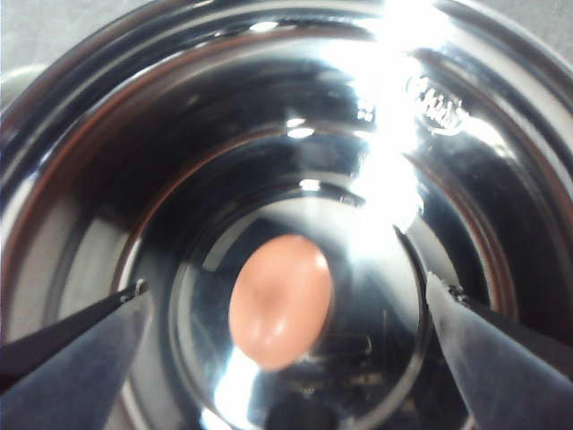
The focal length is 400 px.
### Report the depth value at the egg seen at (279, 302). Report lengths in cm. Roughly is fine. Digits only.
17

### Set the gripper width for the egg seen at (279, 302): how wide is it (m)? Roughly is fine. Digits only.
0.04

